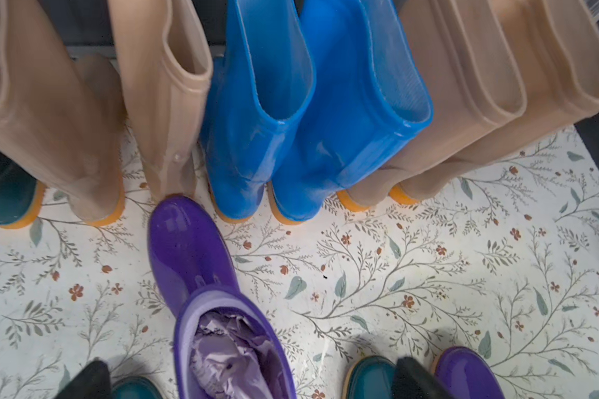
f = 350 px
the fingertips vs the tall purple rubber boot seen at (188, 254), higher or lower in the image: lower
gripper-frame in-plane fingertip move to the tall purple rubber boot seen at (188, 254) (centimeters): left: 6.4, down: 14.8
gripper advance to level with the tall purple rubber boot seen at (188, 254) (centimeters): 23.3
